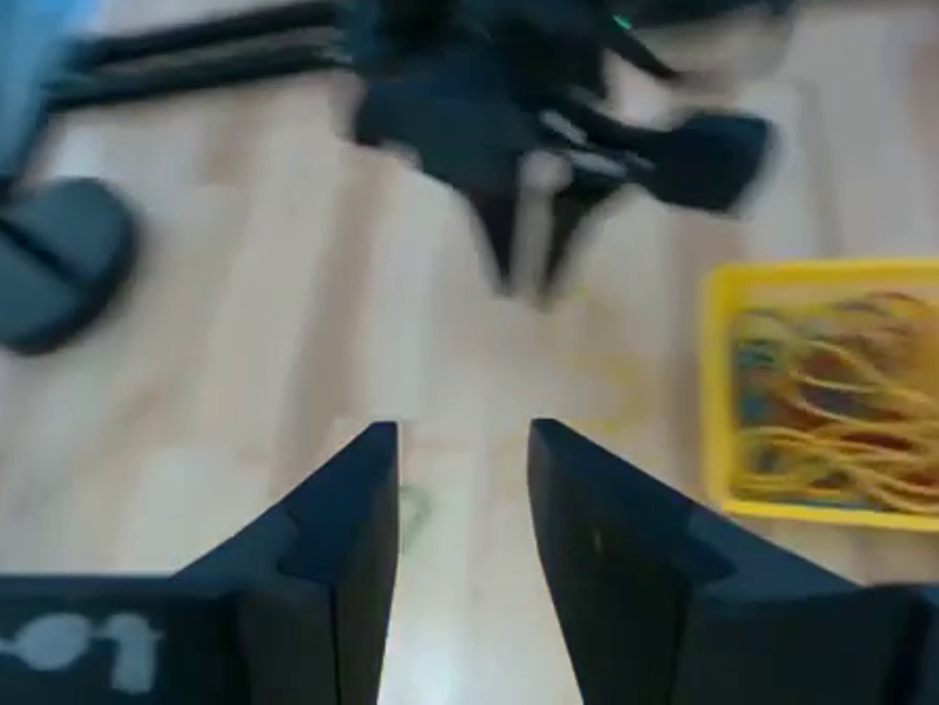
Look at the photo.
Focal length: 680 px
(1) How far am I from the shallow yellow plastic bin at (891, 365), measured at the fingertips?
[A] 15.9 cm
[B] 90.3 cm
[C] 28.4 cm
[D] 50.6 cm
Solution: [C]
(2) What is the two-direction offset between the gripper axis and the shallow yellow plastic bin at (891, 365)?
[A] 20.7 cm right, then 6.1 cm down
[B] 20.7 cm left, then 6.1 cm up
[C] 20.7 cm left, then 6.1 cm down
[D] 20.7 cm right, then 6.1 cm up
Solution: [A]
